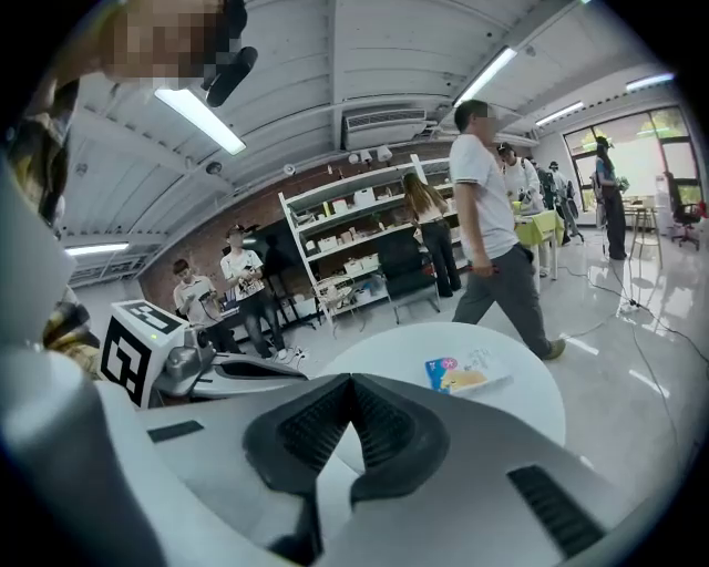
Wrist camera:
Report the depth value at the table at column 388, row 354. I'd estimate 0.41 m.
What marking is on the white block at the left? A black and white square code marker
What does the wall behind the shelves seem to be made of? It seems to be made of brick.
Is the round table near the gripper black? No, the round table is white.
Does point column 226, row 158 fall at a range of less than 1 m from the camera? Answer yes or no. no
